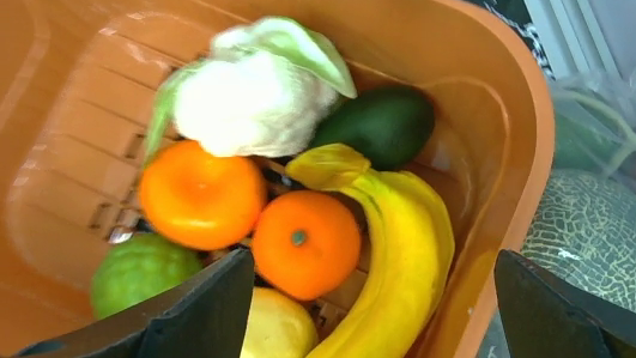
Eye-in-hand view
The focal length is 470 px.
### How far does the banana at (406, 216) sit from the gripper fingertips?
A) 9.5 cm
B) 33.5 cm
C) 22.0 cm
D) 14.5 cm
D

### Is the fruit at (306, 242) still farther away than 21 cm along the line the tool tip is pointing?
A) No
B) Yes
A

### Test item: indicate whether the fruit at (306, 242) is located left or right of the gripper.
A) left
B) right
A

